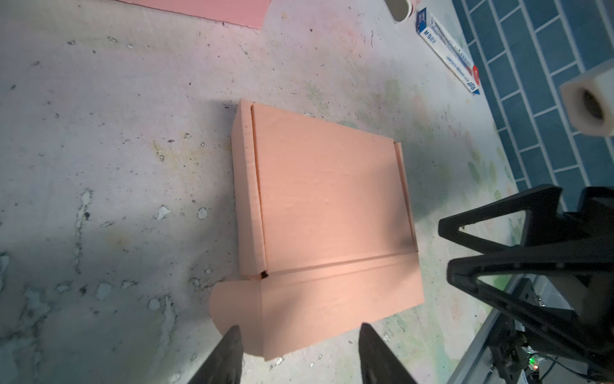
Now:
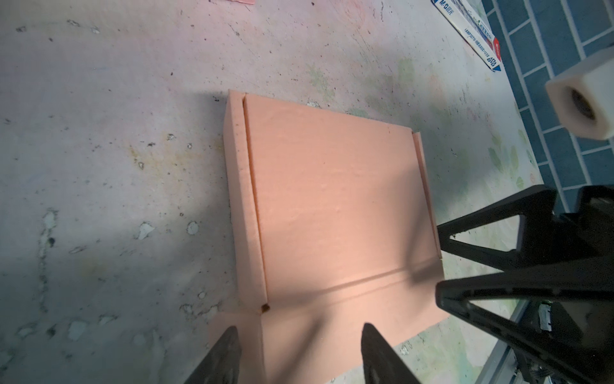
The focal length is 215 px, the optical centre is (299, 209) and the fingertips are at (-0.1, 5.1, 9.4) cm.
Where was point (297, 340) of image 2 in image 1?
[290, 305]
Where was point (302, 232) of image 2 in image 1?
[296, 217]
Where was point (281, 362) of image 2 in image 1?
[276, 322]
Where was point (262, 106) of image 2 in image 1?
[267, 113]
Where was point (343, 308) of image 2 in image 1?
[329, 284]
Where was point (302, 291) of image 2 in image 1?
[294, 265]
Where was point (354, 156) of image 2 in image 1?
[342, 158]
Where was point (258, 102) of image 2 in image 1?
[263, 109]
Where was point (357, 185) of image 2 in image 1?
[344, 183]
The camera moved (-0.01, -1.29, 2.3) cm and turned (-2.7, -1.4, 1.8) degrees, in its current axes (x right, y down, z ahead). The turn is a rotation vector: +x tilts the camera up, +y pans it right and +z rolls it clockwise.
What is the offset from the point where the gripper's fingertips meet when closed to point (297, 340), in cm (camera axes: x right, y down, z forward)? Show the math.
Match in image 1: (290, 305)
Lens distortion: small
Without the rotation = (290, 305) rotated by (2.7, 1.4, -1.8) degrees = (298, 293)
Shift in y = 293 − 340 = -47 px
Pixels from centre = 293 − 209 = 84 px
Depth = (focal length × move down − pixels from centre × move ahead) ÷ shift = (215 × (-1.29) − 84 × 2.3) ÷ (-47) = (-277.35 − 193.2) ÷ (-47) = -470.55 ÷ (-47) = 10.0 cm
Right of the camera ≈ 0.0 cm
Down from the camera ≈ 5.6 cm
From the fingertips = (right, down, depth) − fingertips = (0.0, 5.6, 10.0) − (-0.1, 5.1, 9.4) = (0.1, 0.5, 0.6) cm
Is that point where the fingertips would close? yes
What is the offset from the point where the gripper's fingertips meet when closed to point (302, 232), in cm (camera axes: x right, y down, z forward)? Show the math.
Match in image 1: (296, 217)
Lens distortion: small
Without the rotation = (296, 217) rotated by (2.7, 1.4, -1.8) degrees = (301, 207)
Shift in y = 207 − 232 = -25 px
Pixels from centre = 207 − 209 = -2 px
Depth = (focal length × move down − pixels from centre × move ahead) ÷ shift = (215 × (-1.29) − (-2) × 2.3) ÷ (-25) = (-277.35 − (-4.6)) ÷ (-25) = -272.75 ÷ (-25) = 10.9 cm
Right of the camera = (x − centre x) × depth ÷ focal length = (302 − 299) × 10.9 ÷ 215 = 0.2 cm
Down from the camera = (y − centre y) × depth ÷ focal length = (232 − 209) × 10.9 ÷ 215 = 1.2 cm
From the fingertips = (right, down, depth) − fingertips = (0.2, 1.2, 10.9) − (-0.1, 5.1, 9.4) = (0.3, -3.9, 1.5) cm
Is that point where the fingertips would close? no
